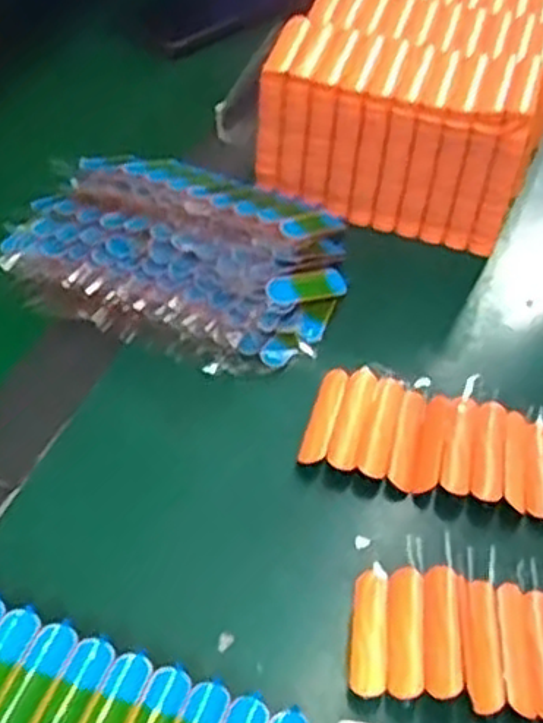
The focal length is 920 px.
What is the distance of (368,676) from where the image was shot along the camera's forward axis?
1.216ft

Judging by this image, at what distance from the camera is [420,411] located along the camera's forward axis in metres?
0.480

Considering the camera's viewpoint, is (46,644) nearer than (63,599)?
Yes

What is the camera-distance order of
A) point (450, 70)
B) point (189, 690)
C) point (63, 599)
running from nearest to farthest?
point (189, 690) → point (63, 599) → point (450, 70)

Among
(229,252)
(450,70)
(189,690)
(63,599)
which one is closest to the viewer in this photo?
(189,690)

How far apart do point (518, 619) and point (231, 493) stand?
0.147 m

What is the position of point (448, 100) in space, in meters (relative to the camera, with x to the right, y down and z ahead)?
(0.100, -0.147, 0.540)

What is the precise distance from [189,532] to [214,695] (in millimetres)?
115

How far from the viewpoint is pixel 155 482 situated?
1.480 ft

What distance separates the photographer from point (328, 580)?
41.4 centimetres

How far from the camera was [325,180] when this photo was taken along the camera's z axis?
0.579m

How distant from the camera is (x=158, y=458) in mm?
460

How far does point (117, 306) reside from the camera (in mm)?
510

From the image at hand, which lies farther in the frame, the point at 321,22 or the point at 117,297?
the point at 321,22

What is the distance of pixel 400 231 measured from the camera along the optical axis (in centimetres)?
58.9

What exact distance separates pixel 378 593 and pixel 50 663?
5.80 inches

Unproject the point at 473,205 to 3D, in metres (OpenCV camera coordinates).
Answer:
(0.121, -0.092, 0.564)

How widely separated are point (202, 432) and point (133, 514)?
0.061m

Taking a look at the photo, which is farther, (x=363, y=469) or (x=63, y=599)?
(x=363, y=469)

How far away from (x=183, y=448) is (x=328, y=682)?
5.76 inches

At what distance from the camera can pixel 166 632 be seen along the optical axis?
388mm

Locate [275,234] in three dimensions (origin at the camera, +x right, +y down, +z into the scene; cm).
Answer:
(0.2, -6.7, 49.9)

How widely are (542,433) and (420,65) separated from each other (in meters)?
0.232
